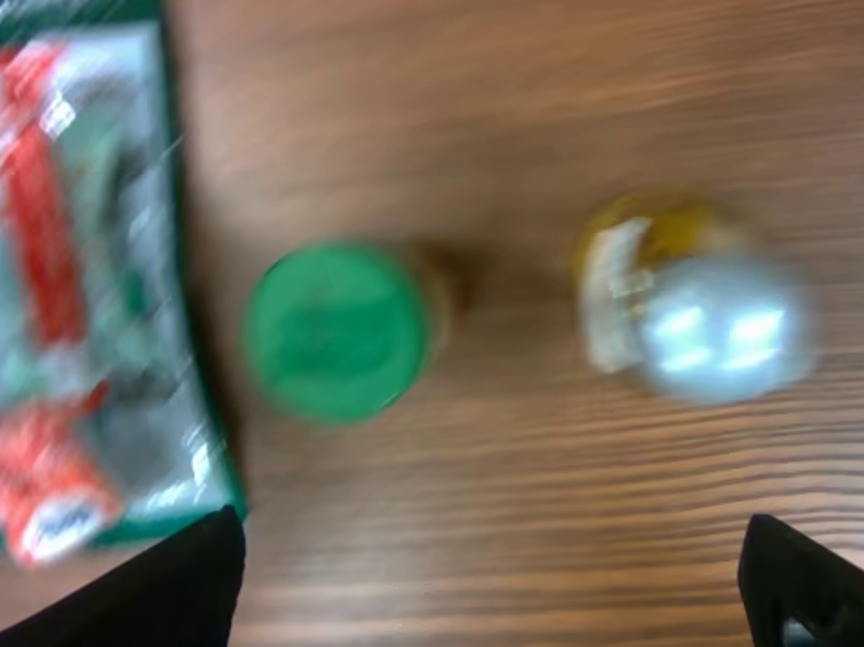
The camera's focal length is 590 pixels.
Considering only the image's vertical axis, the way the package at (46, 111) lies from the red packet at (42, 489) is up.
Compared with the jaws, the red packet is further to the left in the image.
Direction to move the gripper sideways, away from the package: right.
